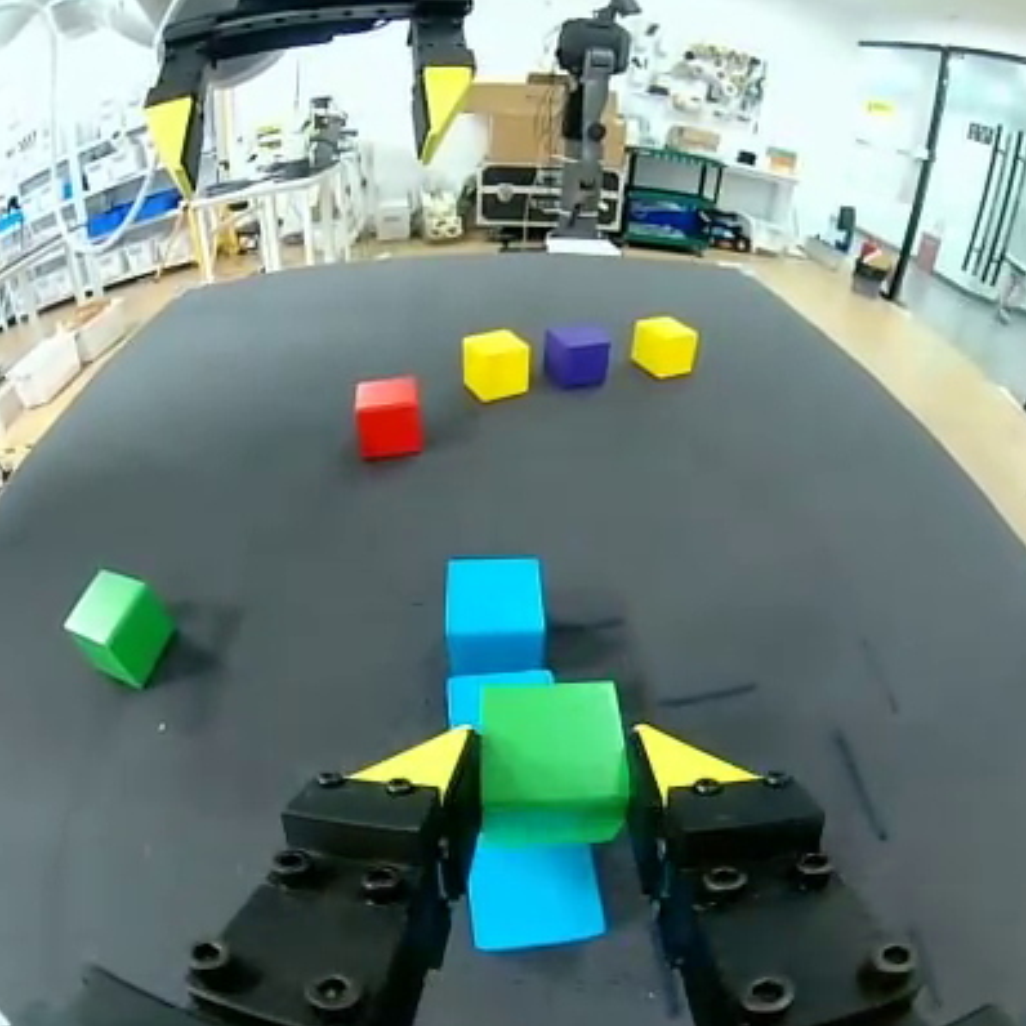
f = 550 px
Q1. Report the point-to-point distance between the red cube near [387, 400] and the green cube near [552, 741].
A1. ~19.8 centimetres

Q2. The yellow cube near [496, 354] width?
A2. ~3.7 centimetres

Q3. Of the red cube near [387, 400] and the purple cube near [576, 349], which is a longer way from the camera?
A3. the purple cube

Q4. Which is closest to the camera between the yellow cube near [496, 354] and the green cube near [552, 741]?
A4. the green cube

